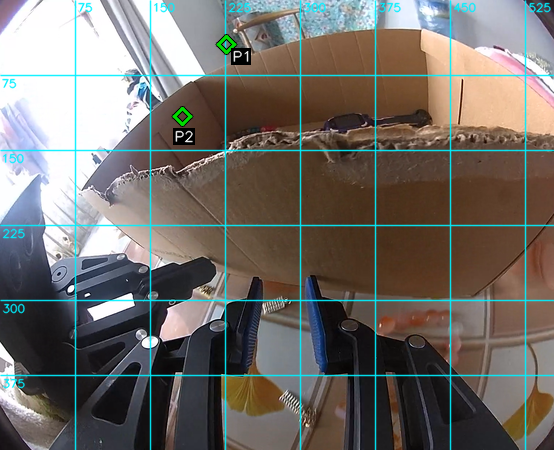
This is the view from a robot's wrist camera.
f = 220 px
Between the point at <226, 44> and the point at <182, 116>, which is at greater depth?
The point at <226, 44>.
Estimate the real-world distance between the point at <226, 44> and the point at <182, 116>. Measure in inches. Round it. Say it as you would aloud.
Sixty-six inches.
